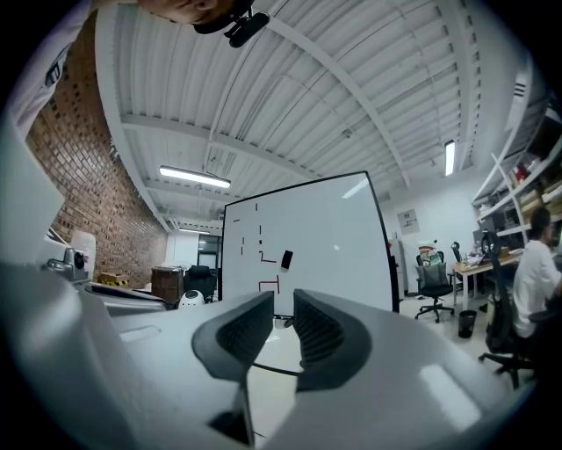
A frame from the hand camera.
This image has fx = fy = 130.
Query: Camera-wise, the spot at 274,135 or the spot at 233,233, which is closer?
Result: the spot at 233,233
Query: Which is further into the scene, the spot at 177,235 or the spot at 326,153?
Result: the spot at 177,235
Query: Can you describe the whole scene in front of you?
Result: I'm in a workshop or office-like room with a brick wall on the left and a white corrugated ceiling with lights. A large white surface with dark and red marks stands ahead, past my gripper's black fingers. On the right there are office chairs, a desk, shelves and a seated person in a white top.
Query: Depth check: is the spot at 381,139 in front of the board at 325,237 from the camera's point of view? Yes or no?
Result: no
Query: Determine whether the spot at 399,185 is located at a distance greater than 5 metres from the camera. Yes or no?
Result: no
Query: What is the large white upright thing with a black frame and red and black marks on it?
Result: A whiteboard
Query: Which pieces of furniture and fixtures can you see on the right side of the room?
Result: I can see office chairs, a desk, wall shelves, a small dark waste bin and a ceiling light.
